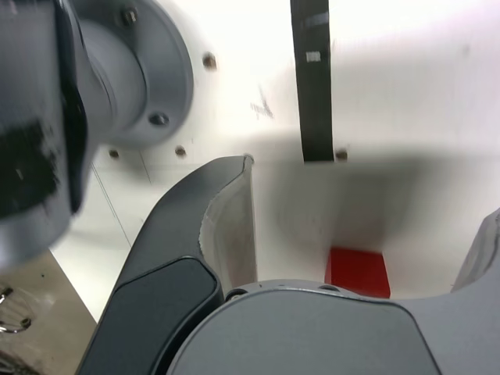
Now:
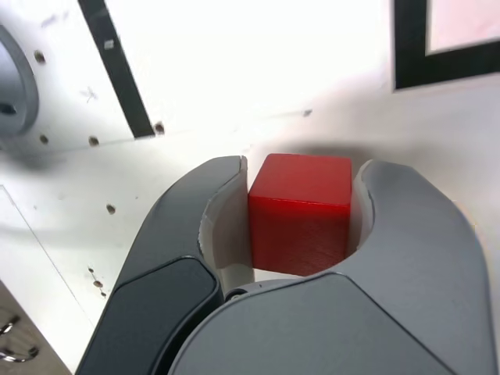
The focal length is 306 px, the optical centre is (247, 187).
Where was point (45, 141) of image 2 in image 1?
[181, 154]
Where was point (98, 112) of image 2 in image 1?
[267, 129]
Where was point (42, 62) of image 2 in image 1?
[211, 68]
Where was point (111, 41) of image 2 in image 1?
[317, 53]
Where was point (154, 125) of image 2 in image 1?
[335, 151]
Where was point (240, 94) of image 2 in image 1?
[461, 130]
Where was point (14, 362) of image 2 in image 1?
[5, 332]
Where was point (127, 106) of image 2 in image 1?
[308, 127]
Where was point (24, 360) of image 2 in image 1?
[16, 331]
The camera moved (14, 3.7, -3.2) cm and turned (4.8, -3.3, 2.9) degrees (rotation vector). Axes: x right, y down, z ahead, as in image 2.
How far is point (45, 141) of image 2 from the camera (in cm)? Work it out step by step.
Same point in image 1: (181, 154)
Lens distortion: small
Corrected for the turn = (181, 154) rotated by (-4.8, 3.3, -2.9) degrees = (199, 183)
Shift in x = 199 - 45 = 154 px
Pixels from centre = 199 - 247 = -48 px
Depth = (focal length * move right - pixels from centre * move ahead) / shift = (306 * 14 - (-48) * (-3.2)) / 154 = (4284 - 153.6) / 154 = 4130.4 / 154 = 26.8 cm
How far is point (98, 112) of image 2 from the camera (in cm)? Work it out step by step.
Same point in image 1: (267, 129)
Lens distortion: small
Corrected for the turn = (267, 129) rotated by (-4.8, 3.3, -2.9) degrees = (282, 154)
Shift in x = 282 - 98 = 184 px
Pixels from centre = 282 - 247 = 35 px
Depth = (focal length * move right - pixels from centre * move ahead) / shift = (306 * 14 - 35 * (-3.2)) / 184 = (4284 - (-112)) / 184 = 4396 / 184 = 23.9 cm
